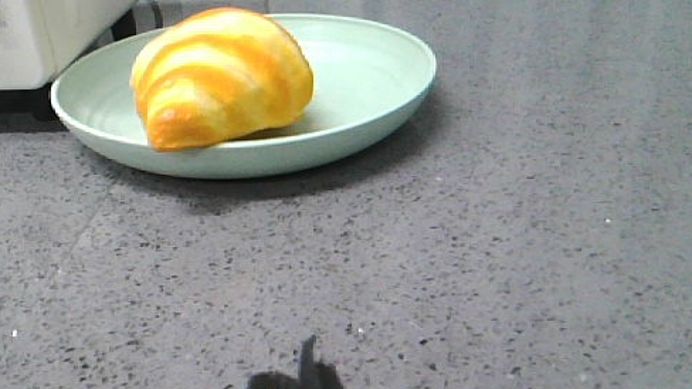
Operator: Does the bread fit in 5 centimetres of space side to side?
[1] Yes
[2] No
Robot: [2] No
